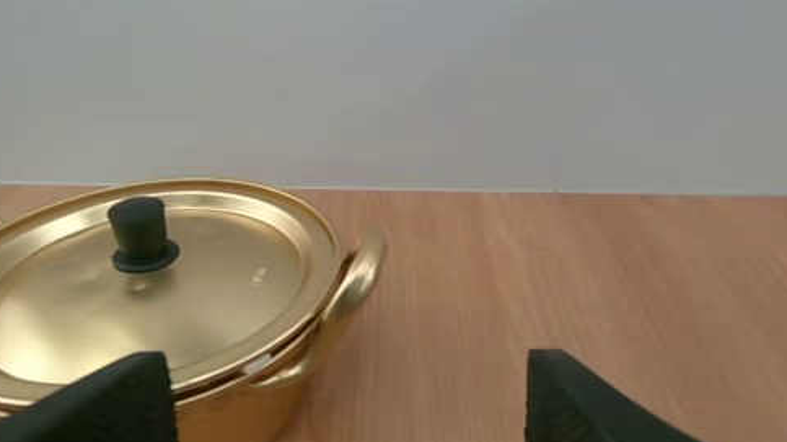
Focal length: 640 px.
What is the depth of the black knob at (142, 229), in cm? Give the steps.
True size: about 3.1 cm
Edges: (139, 198), (147, 271)
Size in pixels = sqrt((147 - 139)^2 + (271 - 198)^2) = 73 px
Depth = focal length * true size / size in pixels = 640 * 3.1 / 73 = 27.2 cm
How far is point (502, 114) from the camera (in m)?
0.47
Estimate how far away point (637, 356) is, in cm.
34.3
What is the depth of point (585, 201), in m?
0.50
